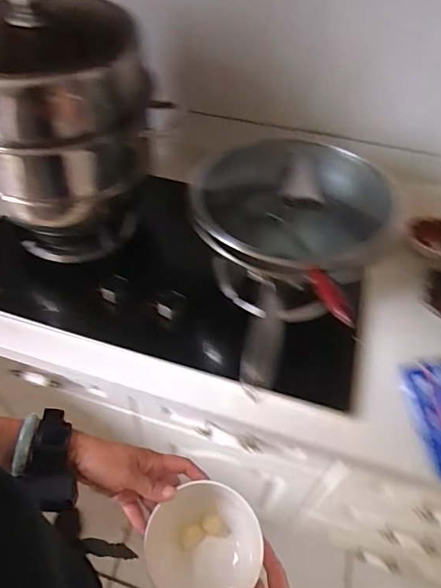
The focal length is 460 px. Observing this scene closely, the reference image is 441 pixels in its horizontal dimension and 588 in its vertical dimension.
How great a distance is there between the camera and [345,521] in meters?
1.035

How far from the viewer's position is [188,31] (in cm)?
89.9

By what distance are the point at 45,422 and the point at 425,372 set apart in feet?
1.786

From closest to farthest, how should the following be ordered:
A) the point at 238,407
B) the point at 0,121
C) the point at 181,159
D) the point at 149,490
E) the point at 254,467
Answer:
the point at 149,490, the point at 0,121, the point at 238,407, the point at 254,467, the point at 181,159

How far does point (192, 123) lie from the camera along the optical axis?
102.4 cm

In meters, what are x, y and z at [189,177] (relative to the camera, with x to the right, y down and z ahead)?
(-0.076, -0.282, 1.100)

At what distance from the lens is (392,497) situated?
86.7 centimetres

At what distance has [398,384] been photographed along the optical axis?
743mm

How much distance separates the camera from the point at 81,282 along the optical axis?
94.6cm

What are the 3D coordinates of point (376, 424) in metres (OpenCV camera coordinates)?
(0.228, 0.191, 0.710)

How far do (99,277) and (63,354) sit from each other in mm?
223

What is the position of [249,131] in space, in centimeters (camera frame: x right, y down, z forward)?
(6.2, -35.9, 101.4)

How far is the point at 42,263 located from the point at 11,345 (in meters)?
0.213

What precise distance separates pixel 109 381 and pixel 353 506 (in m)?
0.574

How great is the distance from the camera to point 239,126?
1.012 metres

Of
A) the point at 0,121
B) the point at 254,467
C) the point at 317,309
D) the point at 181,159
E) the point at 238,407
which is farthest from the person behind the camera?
the point at 181,159

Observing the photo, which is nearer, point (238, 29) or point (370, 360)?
point (370, 360)

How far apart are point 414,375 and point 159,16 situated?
2.662 ft

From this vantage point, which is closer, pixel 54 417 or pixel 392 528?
pixel 54 417

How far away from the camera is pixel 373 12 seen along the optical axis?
0.783 m

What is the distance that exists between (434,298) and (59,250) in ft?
2.281

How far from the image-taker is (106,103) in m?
0.760

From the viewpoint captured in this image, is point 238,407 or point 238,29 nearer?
point 238,407
